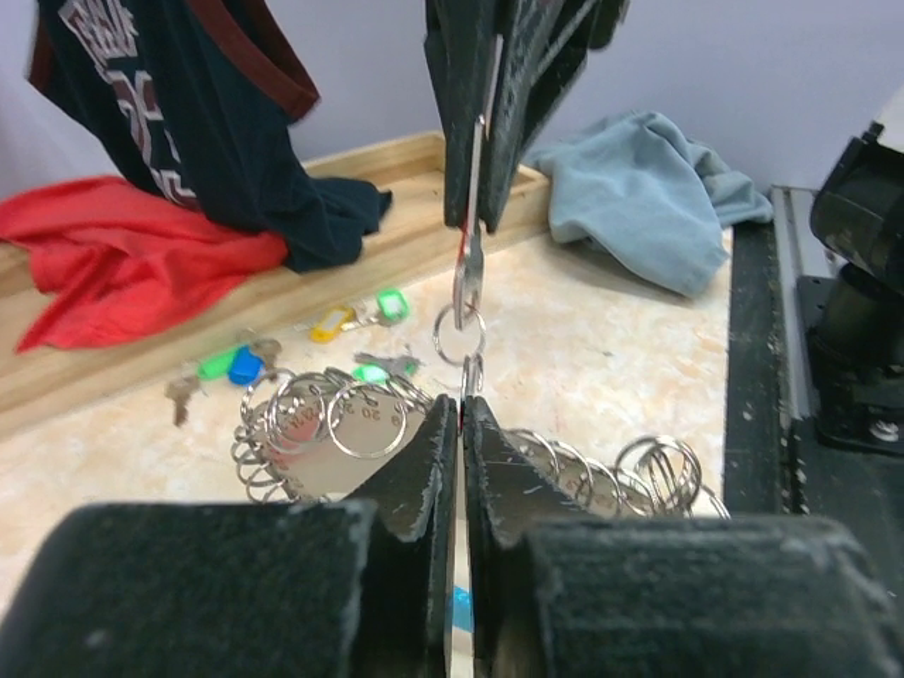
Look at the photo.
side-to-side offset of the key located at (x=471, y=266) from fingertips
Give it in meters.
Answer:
Maybe 0.002 metres right.
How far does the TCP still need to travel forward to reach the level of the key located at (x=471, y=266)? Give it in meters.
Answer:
0.031 metres or so.
